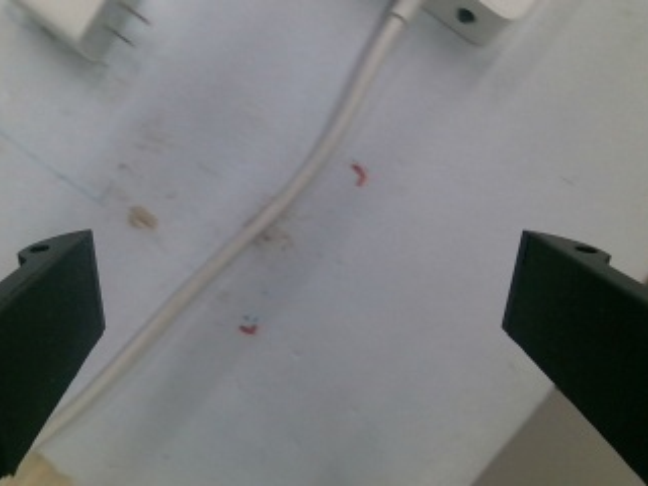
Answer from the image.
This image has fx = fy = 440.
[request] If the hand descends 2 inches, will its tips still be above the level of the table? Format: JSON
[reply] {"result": true}
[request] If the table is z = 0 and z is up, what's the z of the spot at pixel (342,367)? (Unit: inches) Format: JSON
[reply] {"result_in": 0.0}
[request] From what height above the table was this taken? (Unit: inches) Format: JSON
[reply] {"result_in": 8.6}
